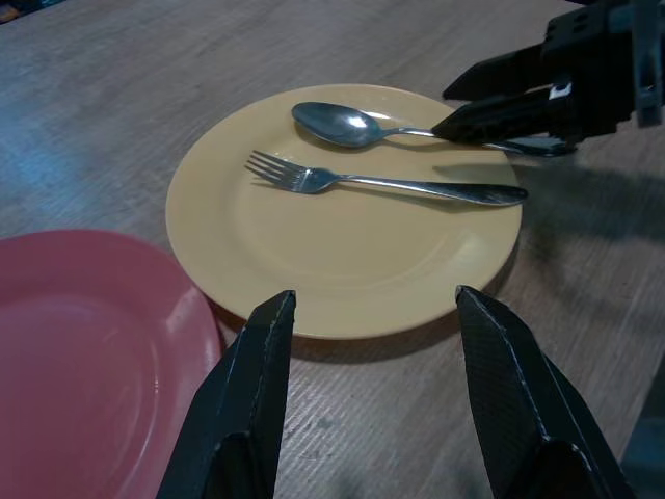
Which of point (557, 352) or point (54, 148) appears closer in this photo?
point (557, 352)

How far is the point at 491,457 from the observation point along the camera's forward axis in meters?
0.080

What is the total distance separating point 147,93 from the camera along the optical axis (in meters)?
0.393

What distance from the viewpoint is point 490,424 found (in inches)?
3.18

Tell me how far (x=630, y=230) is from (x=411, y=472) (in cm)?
20.8

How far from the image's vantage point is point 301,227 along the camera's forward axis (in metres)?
0.274

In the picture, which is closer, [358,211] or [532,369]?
[532,369]

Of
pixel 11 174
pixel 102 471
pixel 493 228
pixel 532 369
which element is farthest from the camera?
pixel 11 174

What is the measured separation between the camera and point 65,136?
0.354 metres

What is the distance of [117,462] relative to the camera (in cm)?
19.4

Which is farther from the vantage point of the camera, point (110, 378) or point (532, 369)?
point (110, 378)

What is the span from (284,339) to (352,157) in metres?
0.240

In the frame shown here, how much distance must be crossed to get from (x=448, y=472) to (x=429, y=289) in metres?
0.088

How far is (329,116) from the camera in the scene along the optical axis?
317 mm

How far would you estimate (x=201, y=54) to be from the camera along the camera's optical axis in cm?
43.2

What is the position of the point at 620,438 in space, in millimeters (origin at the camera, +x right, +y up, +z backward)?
(134, -90, -206)

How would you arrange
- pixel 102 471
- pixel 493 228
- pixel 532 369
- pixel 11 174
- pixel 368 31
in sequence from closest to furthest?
pixel 532 369 → pixel 102 471 → pixel 493 228 → pixel 11 174 → pixel 368 31

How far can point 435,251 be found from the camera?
252 millimetres

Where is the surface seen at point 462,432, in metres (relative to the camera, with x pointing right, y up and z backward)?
(0.059, -0.088, -0.206)

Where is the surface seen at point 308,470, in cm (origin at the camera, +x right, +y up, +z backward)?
(-1.5, -10.1, -19.6)

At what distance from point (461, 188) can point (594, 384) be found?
0.131m

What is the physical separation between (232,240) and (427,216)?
12.2 cm

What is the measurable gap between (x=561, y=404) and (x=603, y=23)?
214mm
